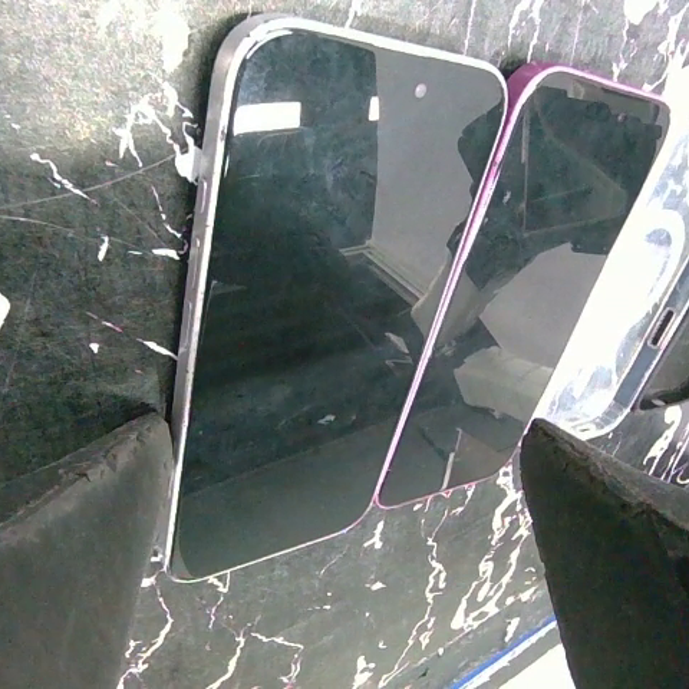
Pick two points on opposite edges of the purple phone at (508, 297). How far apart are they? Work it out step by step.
Physical size ≈ 14.5 cm
Edge pixels: (427, 494), (599, 77)
Size in the image = √((599 − 427)² + (494 − 77)²) = 451 px
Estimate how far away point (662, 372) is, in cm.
30.7
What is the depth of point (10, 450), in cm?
13.0
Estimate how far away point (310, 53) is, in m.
0.114
